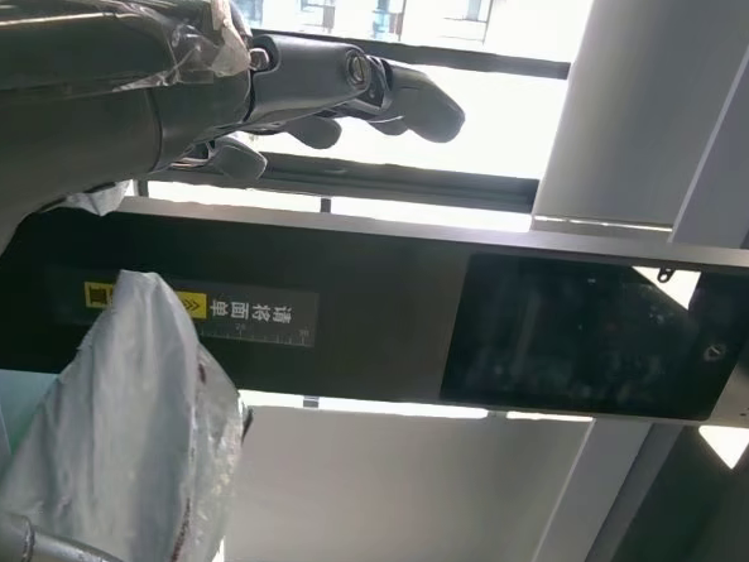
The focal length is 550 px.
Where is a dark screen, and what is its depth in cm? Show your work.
Location: (572, 337)
Endpoints: (454, 326), (739, 352)
Apparent span = √((739 - 454)² + (352 - 326)²) = 286 px
True span ≈ 23.3 cm
Distance = focal length · true span / apparent span = 550 · 23.3 / 286 = 44.8 cm
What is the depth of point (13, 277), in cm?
41.0
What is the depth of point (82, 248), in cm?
39.9
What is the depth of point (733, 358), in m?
0.433
